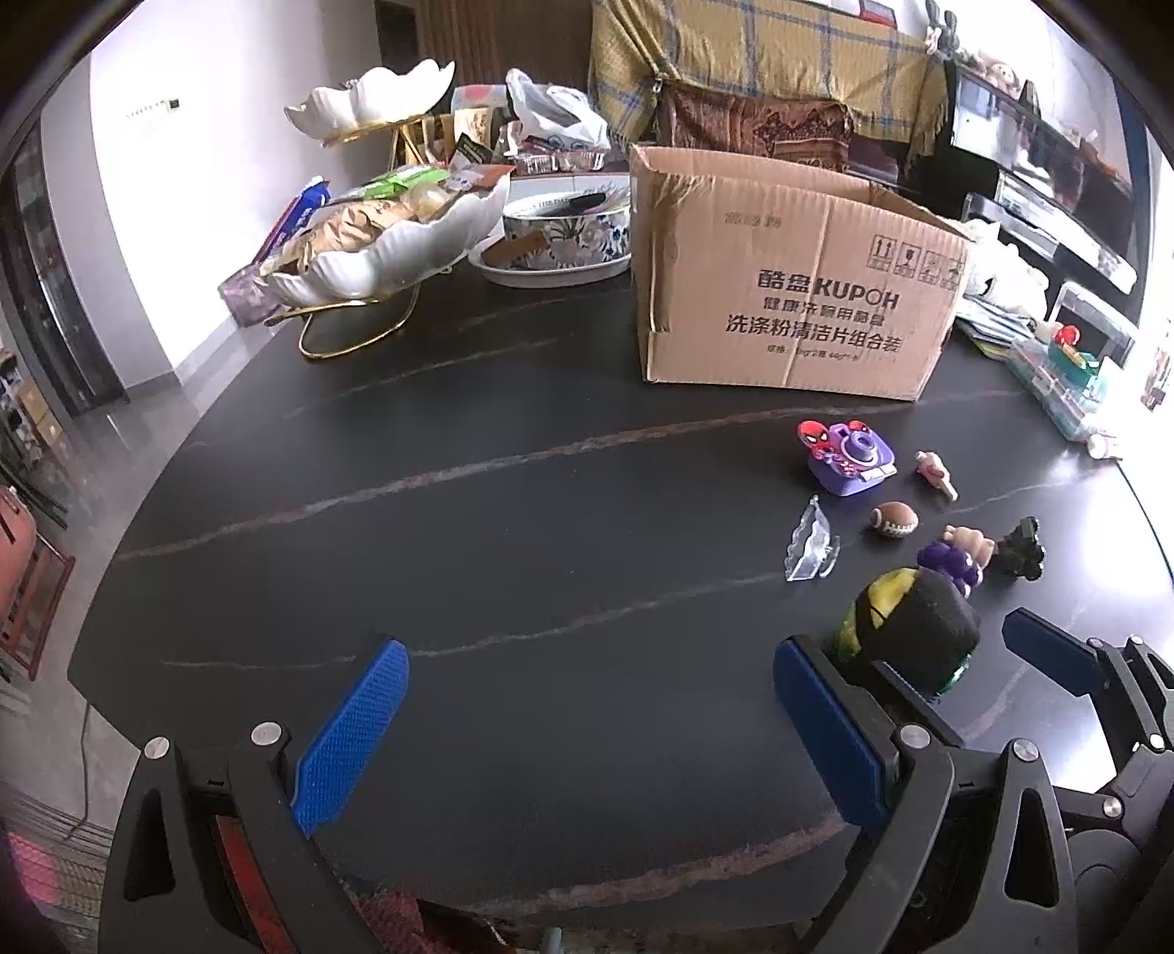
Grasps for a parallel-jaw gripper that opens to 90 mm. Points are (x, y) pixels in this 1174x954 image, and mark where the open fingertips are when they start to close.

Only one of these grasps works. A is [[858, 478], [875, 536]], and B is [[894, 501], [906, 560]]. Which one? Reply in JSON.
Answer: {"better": "B", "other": "blocked"}

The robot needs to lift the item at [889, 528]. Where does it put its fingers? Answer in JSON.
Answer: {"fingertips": [[834, 505], [939, 548]]}

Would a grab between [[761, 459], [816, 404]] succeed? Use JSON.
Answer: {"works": false, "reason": "slips"}

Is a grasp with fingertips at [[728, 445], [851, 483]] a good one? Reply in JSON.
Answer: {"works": false, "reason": "finger_hits_object"}

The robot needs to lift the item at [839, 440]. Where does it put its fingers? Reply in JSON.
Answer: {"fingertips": [[828, 422], [862, 512]]}

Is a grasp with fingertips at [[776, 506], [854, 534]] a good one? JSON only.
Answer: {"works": true}

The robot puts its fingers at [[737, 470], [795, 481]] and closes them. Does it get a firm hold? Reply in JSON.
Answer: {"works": false, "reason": "misses"}

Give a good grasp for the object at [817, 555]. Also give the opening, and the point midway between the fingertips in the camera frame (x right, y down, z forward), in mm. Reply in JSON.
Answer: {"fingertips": [[778, 509], [857, 546]], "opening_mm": 50, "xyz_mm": [125, 9, 224]}

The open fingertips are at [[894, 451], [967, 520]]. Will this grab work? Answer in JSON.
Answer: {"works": true}

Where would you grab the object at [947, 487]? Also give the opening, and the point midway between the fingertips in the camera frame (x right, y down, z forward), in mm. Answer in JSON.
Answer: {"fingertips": [[897, 450], [970, 514]], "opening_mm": 70, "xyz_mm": [235, -20, 240]}

